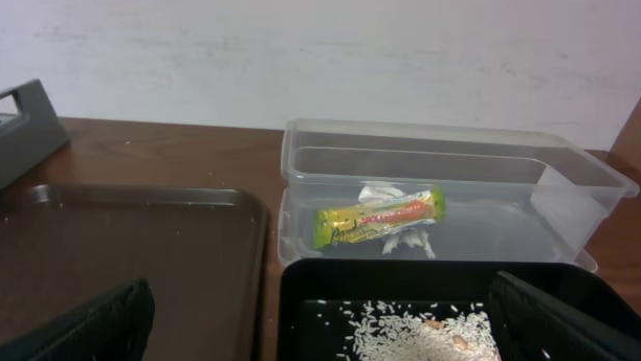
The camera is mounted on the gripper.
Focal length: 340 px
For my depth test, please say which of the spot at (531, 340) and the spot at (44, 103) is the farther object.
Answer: The spot at (44, 103).
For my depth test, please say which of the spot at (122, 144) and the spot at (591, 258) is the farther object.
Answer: The spot at (122, 144).
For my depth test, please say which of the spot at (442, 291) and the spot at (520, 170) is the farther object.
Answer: The spot at (520, 170).
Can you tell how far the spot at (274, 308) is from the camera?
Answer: Approx. 28 cm.
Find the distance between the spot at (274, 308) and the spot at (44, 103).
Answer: Approx. 46 cm.
